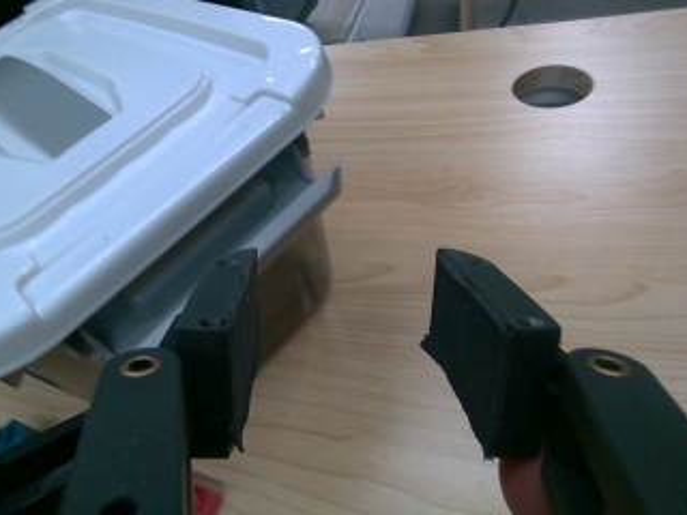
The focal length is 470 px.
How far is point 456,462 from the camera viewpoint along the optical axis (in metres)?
0.193

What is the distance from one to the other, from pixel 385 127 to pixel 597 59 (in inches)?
6.07

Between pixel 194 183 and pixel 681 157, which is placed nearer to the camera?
pixel 194 183

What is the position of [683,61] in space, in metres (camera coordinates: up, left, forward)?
(0.127, -0.219, 0.318)

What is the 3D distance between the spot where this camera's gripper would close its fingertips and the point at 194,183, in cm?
6.5

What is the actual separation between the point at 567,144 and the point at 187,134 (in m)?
0.231

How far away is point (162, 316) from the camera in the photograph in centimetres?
14.7

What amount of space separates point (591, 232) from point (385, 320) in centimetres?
11.5

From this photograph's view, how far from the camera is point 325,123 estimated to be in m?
0.355

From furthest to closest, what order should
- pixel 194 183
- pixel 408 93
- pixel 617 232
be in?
pixel 408 93
pixel 617 232
pixel 194 183

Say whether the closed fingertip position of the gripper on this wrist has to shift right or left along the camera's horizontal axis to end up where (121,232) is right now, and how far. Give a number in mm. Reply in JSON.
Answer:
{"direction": "left", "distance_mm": 67}

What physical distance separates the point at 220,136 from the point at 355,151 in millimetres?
180

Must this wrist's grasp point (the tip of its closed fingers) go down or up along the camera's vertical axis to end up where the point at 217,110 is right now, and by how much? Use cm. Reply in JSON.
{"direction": "up", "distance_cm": 6.3}

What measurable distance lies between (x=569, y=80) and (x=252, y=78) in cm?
26.1

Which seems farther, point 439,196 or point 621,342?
point 439,196

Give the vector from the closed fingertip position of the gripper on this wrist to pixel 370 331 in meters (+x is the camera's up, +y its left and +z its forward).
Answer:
(-0.029, -0.013, 0.124)

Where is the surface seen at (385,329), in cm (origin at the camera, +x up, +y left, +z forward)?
(-3.6, -2.0, 23.6)

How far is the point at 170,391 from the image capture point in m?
0.062

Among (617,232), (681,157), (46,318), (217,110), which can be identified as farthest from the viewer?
(681,157)

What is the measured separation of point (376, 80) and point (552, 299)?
0.232m

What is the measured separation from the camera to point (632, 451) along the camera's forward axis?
56mm

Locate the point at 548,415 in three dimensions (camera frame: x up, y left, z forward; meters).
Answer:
(-0.025, -0.032, 0.076)

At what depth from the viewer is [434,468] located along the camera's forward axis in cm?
19.3

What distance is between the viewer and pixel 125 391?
0.062 m

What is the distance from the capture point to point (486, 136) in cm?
31.1

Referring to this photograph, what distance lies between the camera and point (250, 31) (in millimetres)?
189
